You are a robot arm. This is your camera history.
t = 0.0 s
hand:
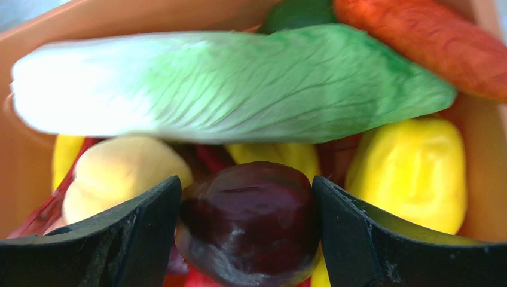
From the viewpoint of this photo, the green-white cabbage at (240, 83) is 6 inches away.
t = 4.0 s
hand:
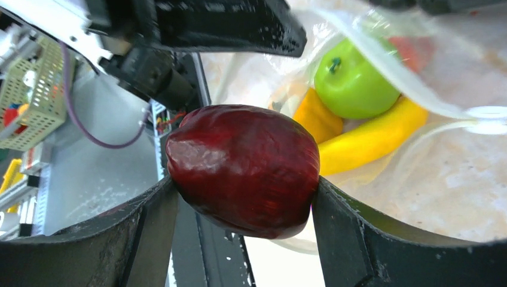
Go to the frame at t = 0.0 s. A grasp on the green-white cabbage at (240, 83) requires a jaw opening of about 3 inches.
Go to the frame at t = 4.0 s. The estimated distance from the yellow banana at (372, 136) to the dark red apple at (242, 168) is 7 inches.
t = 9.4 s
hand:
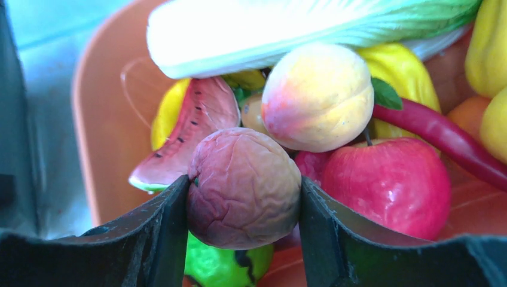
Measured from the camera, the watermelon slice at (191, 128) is 9 inches away.
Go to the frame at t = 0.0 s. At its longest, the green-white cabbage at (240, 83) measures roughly 11 inches.
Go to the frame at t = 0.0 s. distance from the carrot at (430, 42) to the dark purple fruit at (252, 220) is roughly 5 inches
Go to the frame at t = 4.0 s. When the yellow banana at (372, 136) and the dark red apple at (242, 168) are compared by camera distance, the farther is the yellow banana.
